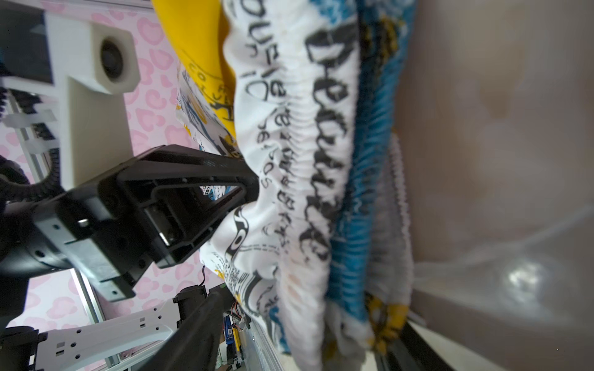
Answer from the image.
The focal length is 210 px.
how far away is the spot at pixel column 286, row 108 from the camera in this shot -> 61 millimeters
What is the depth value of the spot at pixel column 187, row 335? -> 68 millimeters
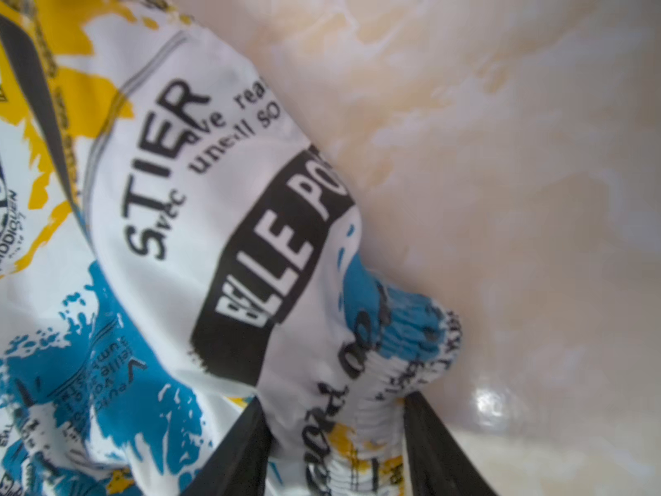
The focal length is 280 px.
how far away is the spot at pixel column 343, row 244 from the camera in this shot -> 80 millimeters
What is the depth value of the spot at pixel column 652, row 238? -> 71 millimeters
